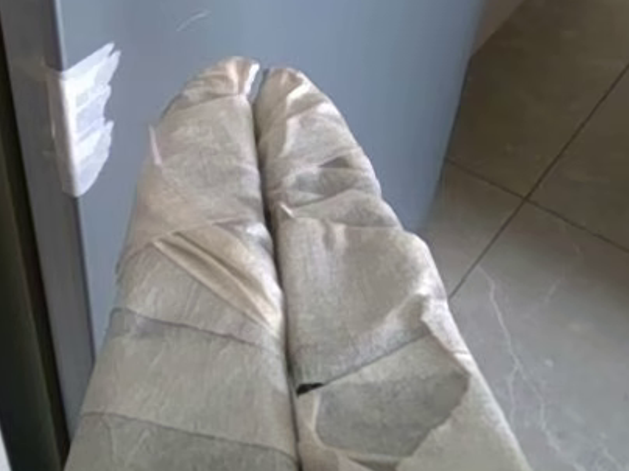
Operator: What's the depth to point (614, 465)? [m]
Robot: I'd estimate 1.2m.
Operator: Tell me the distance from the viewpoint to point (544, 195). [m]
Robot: Somewhere near 1.4m.
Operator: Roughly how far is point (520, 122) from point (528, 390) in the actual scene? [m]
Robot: About 0.4m.
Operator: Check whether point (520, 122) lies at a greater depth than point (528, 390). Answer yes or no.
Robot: Yes
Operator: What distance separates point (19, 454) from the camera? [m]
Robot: Roughly 0.9m.
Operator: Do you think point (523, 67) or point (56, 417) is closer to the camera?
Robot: The nearer one is point (56, 417).
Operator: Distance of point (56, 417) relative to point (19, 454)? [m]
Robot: Looks like 0.1m.
